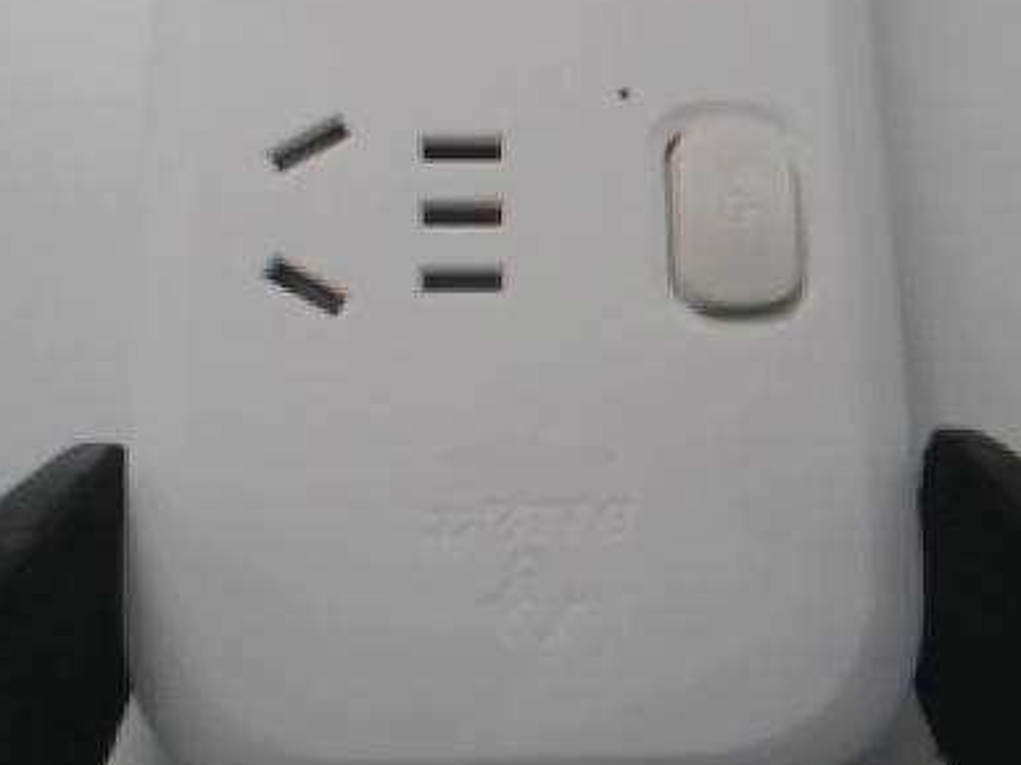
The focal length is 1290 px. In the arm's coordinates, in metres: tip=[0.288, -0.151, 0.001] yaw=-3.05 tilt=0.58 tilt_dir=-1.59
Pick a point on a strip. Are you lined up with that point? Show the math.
Strip: pixel (518, 455)
Spot straight below the gripper: (530, 585)
Error right in the picture ≈ -0.002 m
Error up in the picture ≈ 0.011 m
Picture right, in the arm's axes = (cos(yaw), sin(yaw)) = (cos(-3.05), sin(-3.05)) = (-0.996, -0.091)
Picture up, in the arm's axes = (-sin(yaw), cos(yaw)) = (0.091, -0.996)
Move = error right * picture right + error up * picture up = -0.002 * (-0.996, -0.091) + 0.011 * (0.091, -0.996) = (0.003, -0.011) m
Goal = tip + move = (0.288, -0.151) + (0.003, -0.011) = (0.291, -0.162) m
Distance to move = sqrt(0.003^2 + (-0.011)^2) = 0.011 m
Lined up (within 0.02 m)? 0.011 < 0.02, so yes
